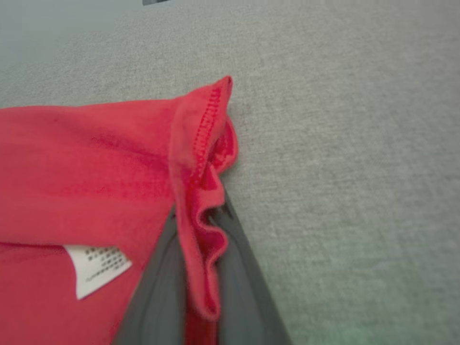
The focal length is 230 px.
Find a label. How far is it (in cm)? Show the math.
Location: (98, 269)
Edge pixels: (75, 271), (127, 258)
Size in the image = √((127 - 75)² + (271 - 258)²) = 54 px
Real size ≈ 2.2 cm
Distance = focal length · real size / size in the image = 230 · 2.2 / 54 = 9.4 cm
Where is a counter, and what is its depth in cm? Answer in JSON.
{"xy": [379, 168], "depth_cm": 9.4}
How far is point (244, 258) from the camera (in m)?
0.068
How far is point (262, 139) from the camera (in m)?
0.111
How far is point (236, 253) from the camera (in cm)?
6.9
